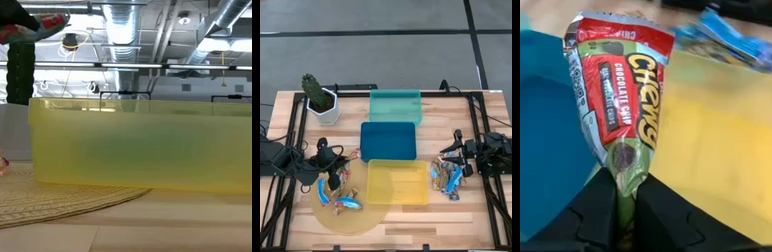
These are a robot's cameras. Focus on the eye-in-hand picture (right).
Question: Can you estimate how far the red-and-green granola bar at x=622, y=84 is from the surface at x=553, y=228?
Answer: 5.2 centimetres

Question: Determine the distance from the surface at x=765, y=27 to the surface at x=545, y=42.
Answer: 42.0 centimetres

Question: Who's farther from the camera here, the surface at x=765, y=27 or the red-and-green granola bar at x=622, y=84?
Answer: The surface at x=765, y=27

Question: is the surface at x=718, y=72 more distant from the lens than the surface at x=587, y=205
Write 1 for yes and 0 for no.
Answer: 1

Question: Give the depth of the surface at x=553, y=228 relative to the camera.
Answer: 6.3 centimetres

